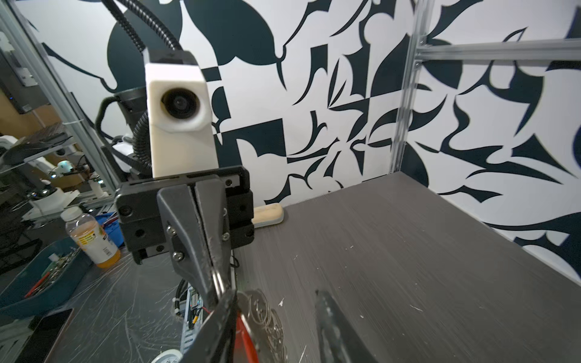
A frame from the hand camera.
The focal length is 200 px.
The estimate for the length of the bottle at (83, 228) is 20.2 centimeters.
